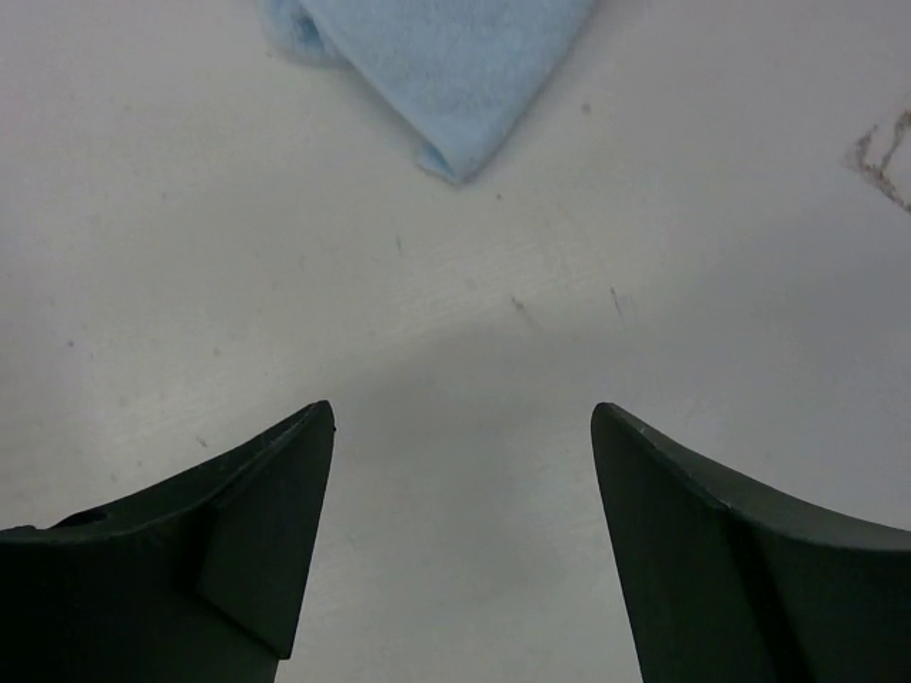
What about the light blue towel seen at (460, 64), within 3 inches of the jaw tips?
no
